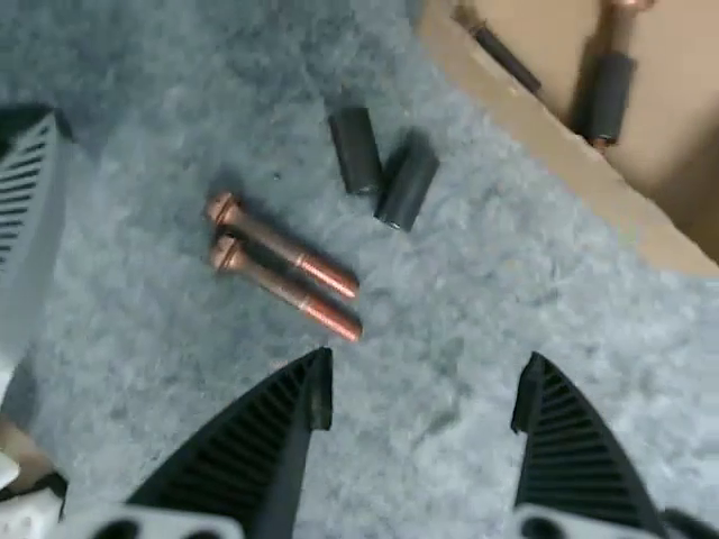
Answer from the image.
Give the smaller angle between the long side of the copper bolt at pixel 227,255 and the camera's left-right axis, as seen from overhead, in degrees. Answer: 35
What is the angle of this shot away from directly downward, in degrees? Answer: 5
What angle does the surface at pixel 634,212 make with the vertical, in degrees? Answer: 3
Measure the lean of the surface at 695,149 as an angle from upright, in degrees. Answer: 89
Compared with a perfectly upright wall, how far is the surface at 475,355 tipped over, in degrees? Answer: 90
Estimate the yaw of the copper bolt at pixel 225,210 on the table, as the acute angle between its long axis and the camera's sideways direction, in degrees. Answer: 34
